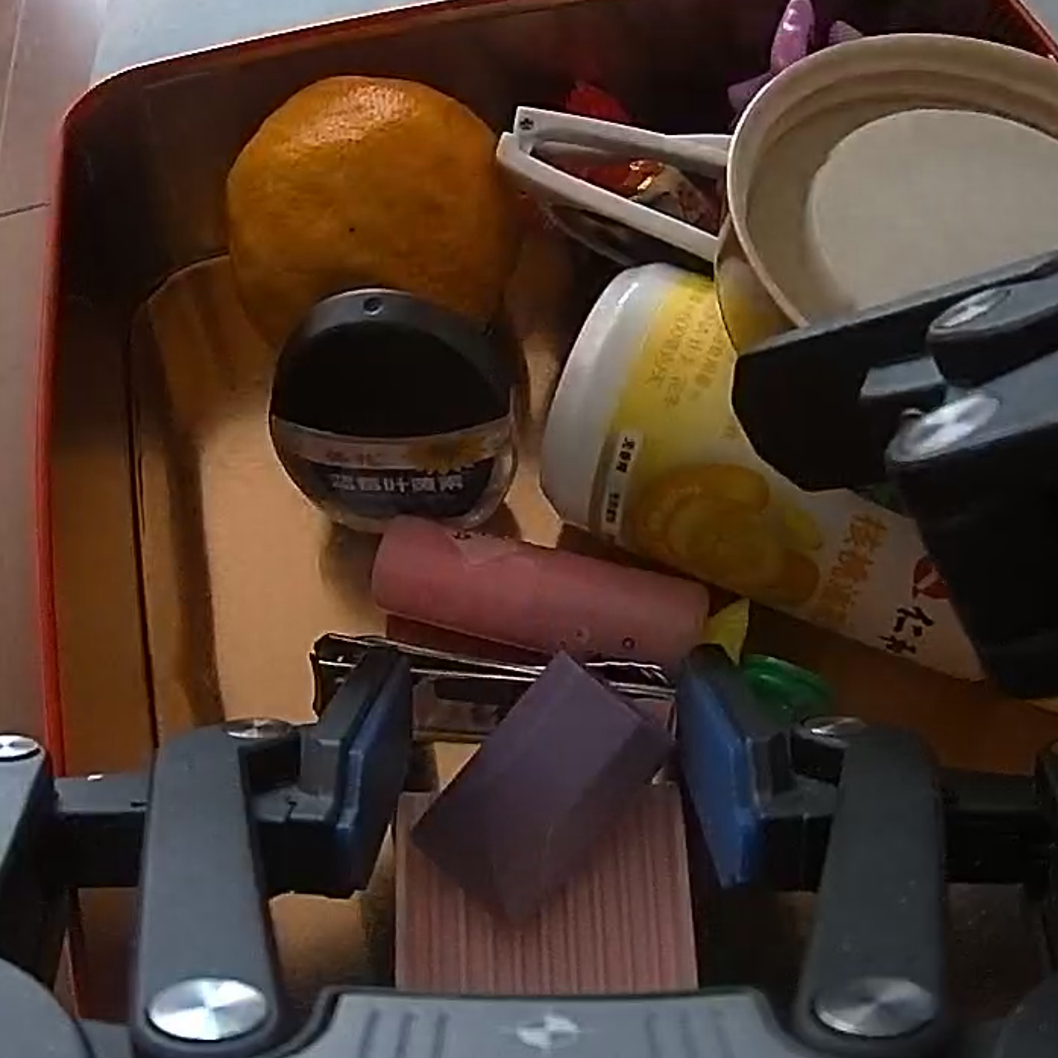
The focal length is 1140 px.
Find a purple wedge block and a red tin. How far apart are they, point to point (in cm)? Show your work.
Purple wedge block: pixel (542, 797), depth ≈ 15.2 cm
Red tin: pixel (72, 365), depth ≈ 16.4 cm
Gap in the image plane ≈ 9.4 cm
Depth gap = 16.4 - 15.2 = 1.2 cm
Straight-line distance = √(gap in the image plane² + depth gap²) = √(9.4² + 1.2²) = 9.5 cm
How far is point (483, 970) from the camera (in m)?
0.147
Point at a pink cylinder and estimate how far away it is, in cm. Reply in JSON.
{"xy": [542, 585], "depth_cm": 17.3}
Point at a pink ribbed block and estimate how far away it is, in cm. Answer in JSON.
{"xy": [557, 911], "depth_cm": 15.1}
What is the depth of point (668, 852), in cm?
15.2
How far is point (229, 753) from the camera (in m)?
0.100
